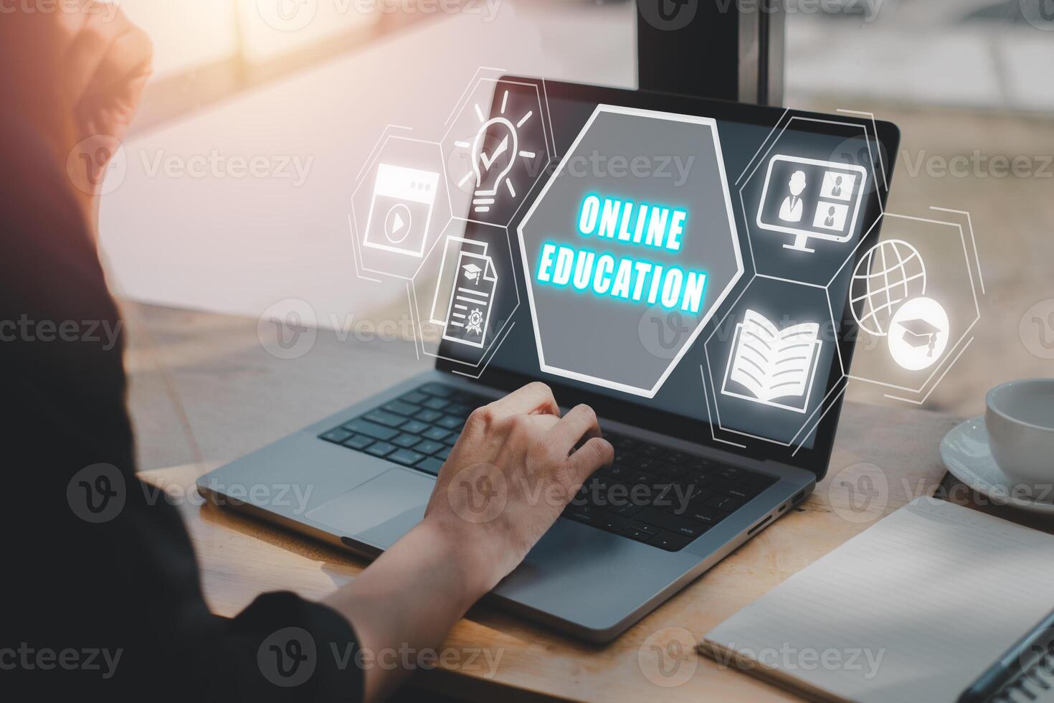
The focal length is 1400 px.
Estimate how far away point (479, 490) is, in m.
0.769
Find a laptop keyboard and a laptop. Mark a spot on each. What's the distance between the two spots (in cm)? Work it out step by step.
Laptop keyboard: at (604, 501), depth ≈ 80.9 cm
Laptop: at (614, 339), depth ≈ 91.1 cm
Offset across the image ≈ 9.5 cm
Depth offset = 91.1 - 80.9 = 10.2 cm
Distance = √(offset across the image² + depth offset²) = √(9.5² + 10.2²) = 13.9 cm
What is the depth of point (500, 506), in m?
0.764
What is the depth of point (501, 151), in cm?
95.7
